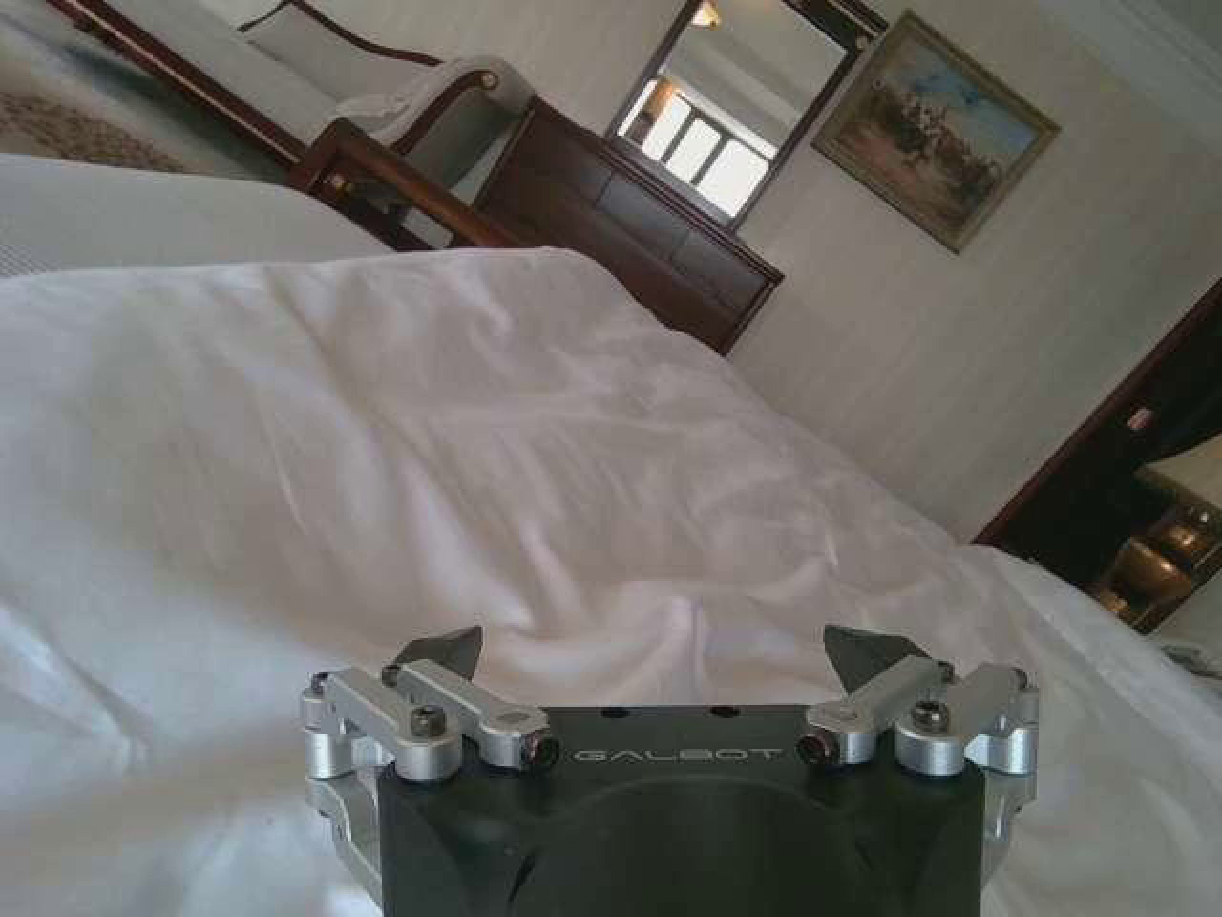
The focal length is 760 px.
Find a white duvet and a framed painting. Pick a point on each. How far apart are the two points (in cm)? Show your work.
White duvet: at (281, 472), depth ≈ 24.9 cm
Framed painting: at (927, 128), depth ≈ 313.2 cm
Gap across the image ≈ 200.8 cm
Depth gap = 313.2 - 24.9 = 288.3 cm
Straight-line distance = sqrt(gap across the image^2 + depth gap^2) = sqrt(200.8^2 + 288.3^2) = 351.3 cm
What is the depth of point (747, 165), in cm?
322.7
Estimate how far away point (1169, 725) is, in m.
1.067
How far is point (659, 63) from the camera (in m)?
3.114
